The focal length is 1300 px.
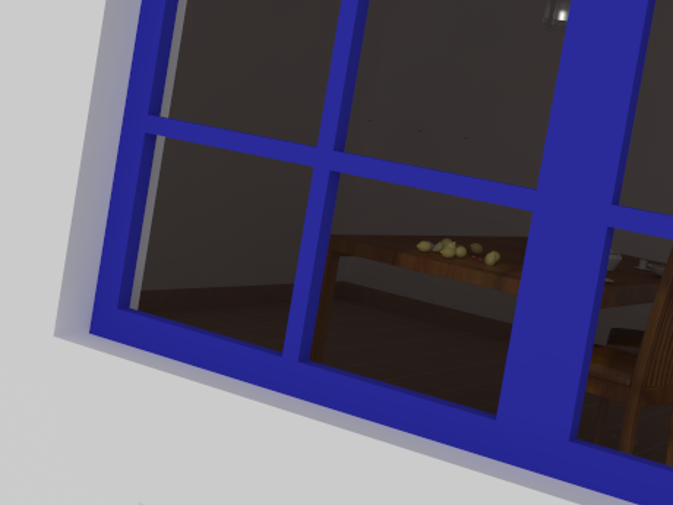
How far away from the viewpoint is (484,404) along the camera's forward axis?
5.64m

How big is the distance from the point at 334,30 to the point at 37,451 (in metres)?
5.48

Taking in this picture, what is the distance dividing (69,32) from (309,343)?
0.67 m

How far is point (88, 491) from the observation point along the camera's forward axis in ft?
7.18

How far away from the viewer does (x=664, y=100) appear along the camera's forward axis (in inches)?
274

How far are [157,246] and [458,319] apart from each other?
6.52ft

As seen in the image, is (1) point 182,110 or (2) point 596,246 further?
(1) point 182,110

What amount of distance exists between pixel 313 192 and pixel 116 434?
518mm

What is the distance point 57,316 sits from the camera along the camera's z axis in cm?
223

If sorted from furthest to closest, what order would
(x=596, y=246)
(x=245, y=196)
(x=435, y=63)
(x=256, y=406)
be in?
(x=435, y=63), (x=245, y=196), (x=256, y=406), (x=596, y=246)

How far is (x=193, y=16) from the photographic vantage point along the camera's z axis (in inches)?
254

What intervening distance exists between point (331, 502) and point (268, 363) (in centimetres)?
27

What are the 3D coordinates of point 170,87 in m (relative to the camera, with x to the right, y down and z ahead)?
(-0.30, -0.30, 2.34)

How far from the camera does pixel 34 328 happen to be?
2.26m

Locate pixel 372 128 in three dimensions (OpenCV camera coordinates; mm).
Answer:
(222, -767, 7976)

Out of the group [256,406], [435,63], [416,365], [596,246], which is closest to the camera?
[596,246]

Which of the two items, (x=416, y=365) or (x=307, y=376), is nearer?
(x=307, y=376)

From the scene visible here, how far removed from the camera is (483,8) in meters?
7.55

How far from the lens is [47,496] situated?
2.24 m

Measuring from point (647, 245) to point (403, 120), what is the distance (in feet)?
5.65

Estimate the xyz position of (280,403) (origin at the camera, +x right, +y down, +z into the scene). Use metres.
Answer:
(-0.09, 0.23, 2.01)

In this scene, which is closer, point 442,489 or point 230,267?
point 442,489

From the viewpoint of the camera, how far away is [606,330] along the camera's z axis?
7152 mm
